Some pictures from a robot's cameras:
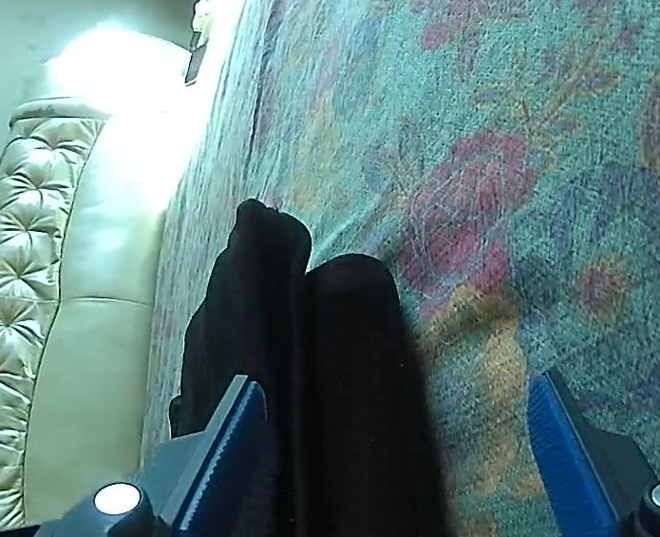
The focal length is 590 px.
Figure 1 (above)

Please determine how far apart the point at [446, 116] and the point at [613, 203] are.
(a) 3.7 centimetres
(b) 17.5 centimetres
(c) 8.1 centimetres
c
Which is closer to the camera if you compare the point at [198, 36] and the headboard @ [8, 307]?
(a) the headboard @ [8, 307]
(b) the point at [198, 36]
a
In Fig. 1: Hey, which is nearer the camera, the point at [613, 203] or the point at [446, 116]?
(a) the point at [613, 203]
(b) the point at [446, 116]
a
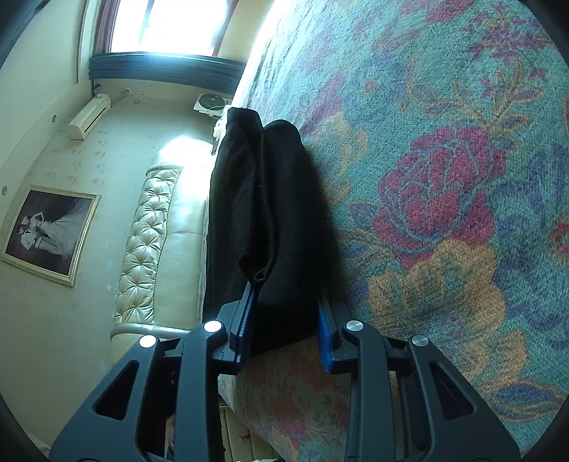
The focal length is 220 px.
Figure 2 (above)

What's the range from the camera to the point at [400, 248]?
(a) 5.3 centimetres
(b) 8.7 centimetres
b
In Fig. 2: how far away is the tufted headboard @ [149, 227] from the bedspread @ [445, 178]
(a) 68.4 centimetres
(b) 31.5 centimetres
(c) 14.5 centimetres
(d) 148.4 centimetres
d
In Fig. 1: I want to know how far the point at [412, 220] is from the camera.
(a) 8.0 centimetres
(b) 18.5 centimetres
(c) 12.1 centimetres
b
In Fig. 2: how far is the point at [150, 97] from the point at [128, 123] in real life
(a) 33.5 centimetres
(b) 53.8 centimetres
b
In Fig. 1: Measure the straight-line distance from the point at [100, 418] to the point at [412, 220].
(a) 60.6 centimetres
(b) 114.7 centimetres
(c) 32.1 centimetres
b
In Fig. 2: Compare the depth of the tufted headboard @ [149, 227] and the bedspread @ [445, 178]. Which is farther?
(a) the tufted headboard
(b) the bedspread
a
